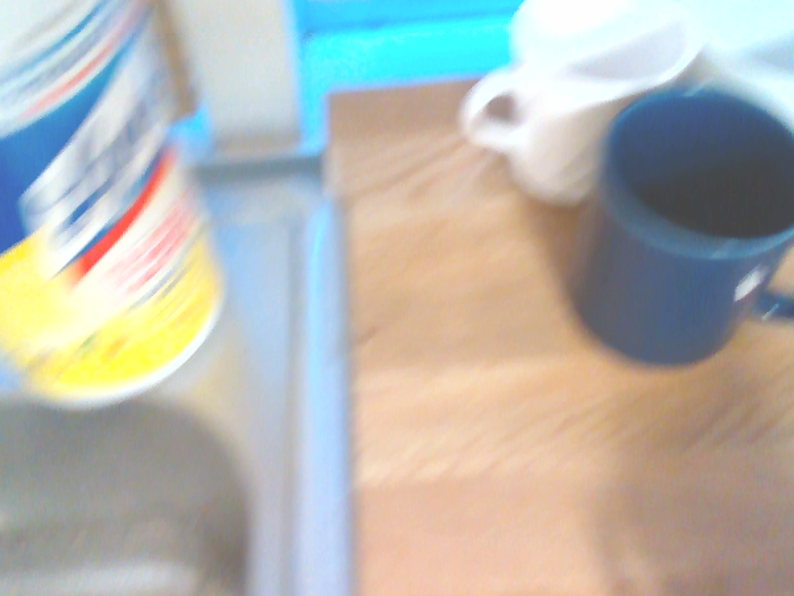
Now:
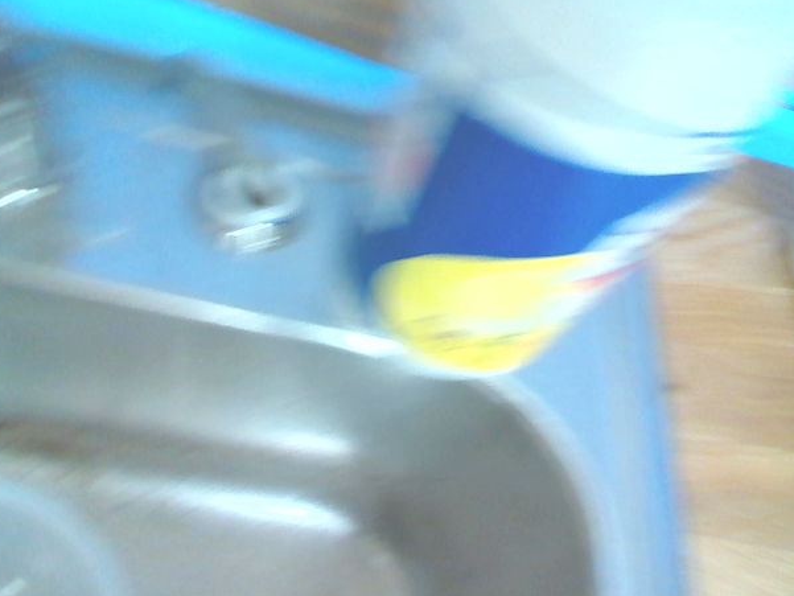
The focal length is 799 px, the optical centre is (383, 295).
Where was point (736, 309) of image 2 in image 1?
[445, 237]
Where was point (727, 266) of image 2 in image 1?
[435, 198]
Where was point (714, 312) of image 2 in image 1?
[419, 246]
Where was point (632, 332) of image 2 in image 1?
[322, 288]
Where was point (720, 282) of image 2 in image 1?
[427, 215]
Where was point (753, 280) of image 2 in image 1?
[466, 204]
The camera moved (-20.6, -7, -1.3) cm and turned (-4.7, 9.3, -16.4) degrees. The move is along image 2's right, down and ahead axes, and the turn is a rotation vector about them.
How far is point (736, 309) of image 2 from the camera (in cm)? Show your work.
In image 1: (445, 237)
Lens distortion: small
With the camera's turn undone = (445, 237) rotated by (4.7, -9.3, 16.4) degrees = (340, 173)
Disparity in x = 340 − 736 = -396 px
Pixels from centre = 340 − 383 = -43 px
Depth = (focal length × move right − pixels from centre × move ahead) ÷ disparity = (799 × (-20.6) − (-43) × (-1.3)) ÷ (-396) = (-16459.4 − 55.9) ÷ (-396) = -16515.3 ÷ (-396) = 41.7 cm
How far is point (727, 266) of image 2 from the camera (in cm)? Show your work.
In image 1: (435, 198)
Lens distortion: small
With the camera's turn undone = (435, 198) rotated by (4.7, -9.3, 16.4) degrees = (342, 132)
Disparity in x = 342 − 727 = -385 px
Pixels from centre = 342 − 383 = -41 px
Depth = (focal length × move right − pixels from centre × move ahead) ÷ disparity = (799 × (-20.6) − (-41) × (-1.3)) ÷ (-385) = (-16459.4 − 53.3) ÷ (-385) = -16512.7 ÷ (-385) = 42.9 cm
